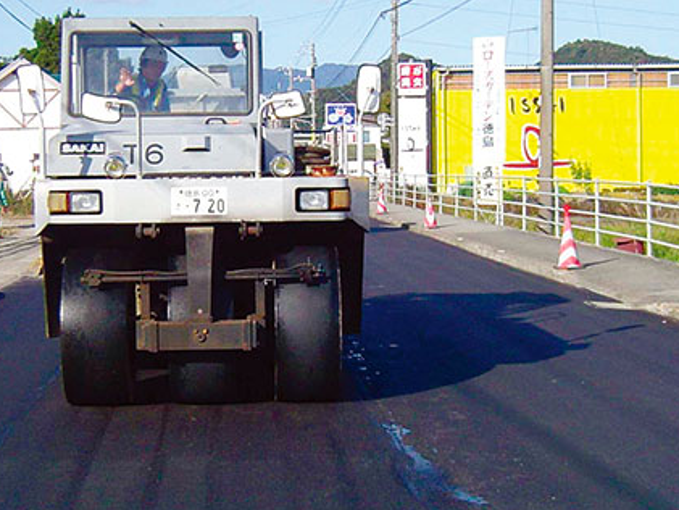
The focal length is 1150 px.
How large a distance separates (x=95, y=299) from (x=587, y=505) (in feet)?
11.6

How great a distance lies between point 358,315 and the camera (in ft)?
29.8

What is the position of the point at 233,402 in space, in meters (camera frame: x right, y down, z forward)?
(-0.77, 1.07, 8.41)

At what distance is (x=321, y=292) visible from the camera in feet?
25.8

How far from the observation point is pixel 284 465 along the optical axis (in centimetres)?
667

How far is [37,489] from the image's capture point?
6.21 metres

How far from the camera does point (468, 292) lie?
51.3ft

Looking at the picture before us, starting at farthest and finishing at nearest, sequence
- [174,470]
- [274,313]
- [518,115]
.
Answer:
[518,115], [274,313], [174,470]

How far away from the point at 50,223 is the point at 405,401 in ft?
9.45

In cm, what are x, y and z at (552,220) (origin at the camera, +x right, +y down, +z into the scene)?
(474, -78, 2600)

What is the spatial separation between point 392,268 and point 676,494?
523 inches

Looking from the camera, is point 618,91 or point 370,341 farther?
point 618,91

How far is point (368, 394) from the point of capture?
870cm

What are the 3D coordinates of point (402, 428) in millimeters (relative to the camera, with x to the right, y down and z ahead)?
(407, 1126, 7592)

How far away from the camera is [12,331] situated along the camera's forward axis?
12.5 m

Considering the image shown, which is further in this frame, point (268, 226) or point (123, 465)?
point (268, 226)

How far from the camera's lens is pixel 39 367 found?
396 inches

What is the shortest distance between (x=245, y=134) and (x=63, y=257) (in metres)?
1.58

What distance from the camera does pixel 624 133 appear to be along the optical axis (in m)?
51.4

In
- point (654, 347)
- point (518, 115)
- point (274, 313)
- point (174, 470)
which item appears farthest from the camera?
point (518, 115)

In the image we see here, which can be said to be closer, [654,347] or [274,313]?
[274,313]

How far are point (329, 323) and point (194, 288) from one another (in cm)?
97

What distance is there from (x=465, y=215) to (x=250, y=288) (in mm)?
26512
